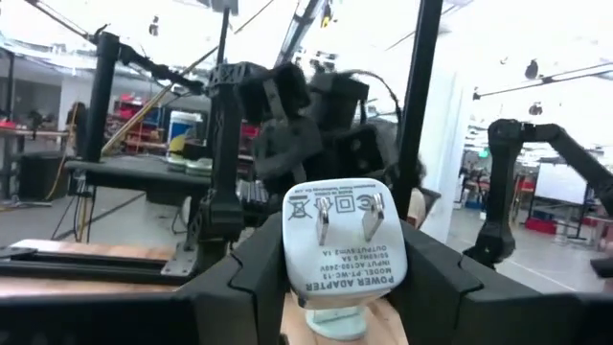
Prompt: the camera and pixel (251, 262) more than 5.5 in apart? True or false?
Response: False.

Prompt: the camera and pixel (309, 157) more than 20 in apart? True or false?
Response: False.

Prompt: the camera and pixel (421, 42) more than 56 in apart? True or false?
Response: False.

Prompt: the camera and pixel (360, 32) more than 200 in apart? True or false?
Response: False.

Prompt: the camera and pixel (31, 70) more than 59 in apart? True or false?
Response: True.

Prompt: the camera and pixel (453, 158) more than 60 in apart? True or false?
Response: True.

